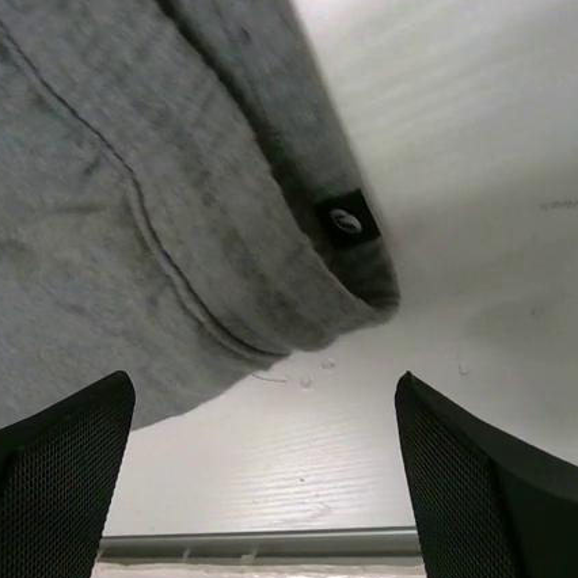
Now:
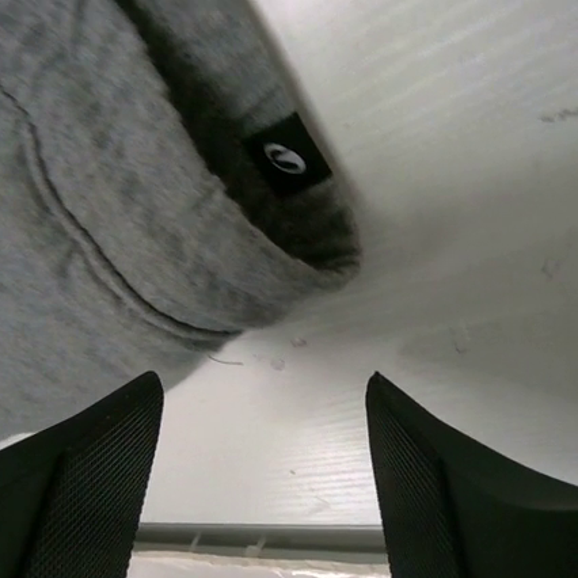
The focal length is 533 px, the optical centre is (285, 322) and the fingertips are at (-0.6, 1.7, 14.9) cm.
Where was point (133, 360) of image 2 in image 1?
[194, 376]
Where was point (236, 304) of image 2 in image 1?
[305, 332]
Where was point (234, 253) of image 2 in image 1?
[313, 293]
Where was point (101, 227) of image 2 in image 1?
[193, 266]
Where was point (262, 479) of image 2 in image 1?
[271, 487]
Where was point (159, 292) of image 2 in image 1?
[237, 320]
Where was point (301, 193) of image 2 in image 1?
[355, 248]
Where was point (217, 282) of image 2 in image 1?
[292, 314]
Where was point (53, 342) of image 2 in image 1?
[99, 360]
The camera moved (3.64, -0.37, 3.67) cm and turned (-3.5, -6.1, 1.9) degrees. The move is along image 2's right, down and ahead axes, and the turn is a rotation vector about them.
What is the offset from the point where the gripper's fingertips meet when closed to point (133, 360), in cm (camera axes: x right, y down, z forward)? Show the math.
Same point in image 1: (194, 376)
Lens distortion: small
Without the rotation = (194, 376) rotated by (3.5, 6.1, -1.9) degrees = (253, 345)
Disparity in x = 253 − 133 = 120 px
Pixels from centre = 253 − 285 = -32 px
Depth = (focal length × move right − pixels from centre × move ahead) / disparity = (533 × 3.64 − (-32) × 3.67) / 120 = (1940.12 − (-117.44)) / 120 = 2057.56 / 120 = 17.1 cm
Right of the camera = (x − centre x) × depth / focal length = (133 − 285) × 17.1 / 533 = -4.9 cm
Down from the camera = (y − centre y) × depth / focal length = (360 − 322) × 17.1 / 533 = 1.2 cm
Offset = (right, down, depth) − fingertips = (-4.9, 1.2, 17.1) − (-0.6, 1.7, 14.9) = (-4.3, -0.5, 2.2) cm
Between the fingers? no
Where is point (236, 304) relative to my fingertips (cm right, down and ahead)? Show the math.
Same point in image 1: (305, 332)
Lens distortion: small
Without the rotation = (305, 332) rotated by (3.5, 6.1, -1.9) degrees = (362, 298)
Disparity in x = 362 − 236 = 126 px
Pixels from centre = 362 − 285 = 77 px
Depth = (focal length × move right − pixels from centre × move ahead) / disparity = (533 × 3.64 − 77 × 3.67) / 126 = (1940.12 − 282.59) / 126 = 1657.53 / 126 = 13.2 cm
Right of the camera = (x − centre x) × depth / focal length = (236 − 285) × 13.2 / 533 = -1.2 cm
Down from the camera = (y − centre y) × depth / focal length = (304 − 322) × 13.2 / 533 = -0.4 cm
Offset = (right, down, depth) − fingertips = (-1.2, -0.4, 13.2) − (-0.6, 1.7, 14.9) = (-0.6, -2.1, -1.7) cm
Between the fingers? no
